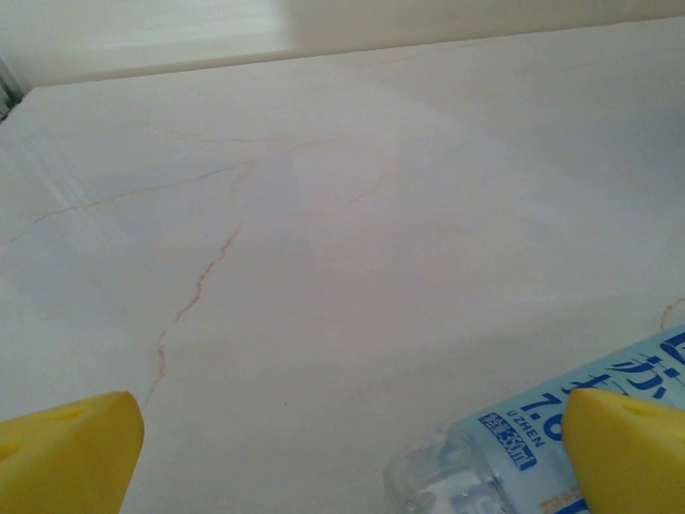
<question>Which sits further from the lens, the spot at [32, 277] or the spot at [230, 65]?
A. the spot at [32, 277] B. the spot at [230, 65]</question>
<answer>B</answer>
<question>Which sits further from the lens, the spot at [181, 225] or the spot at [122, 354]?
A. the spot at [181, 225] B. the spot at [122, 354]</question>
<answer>A</answer>
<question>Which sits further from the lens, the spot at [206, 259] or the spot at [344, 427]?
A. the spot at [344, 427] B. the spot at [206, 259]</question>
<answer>B</answer>
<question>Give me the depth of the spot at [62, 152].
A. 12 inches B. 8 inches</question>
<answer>A</answer>
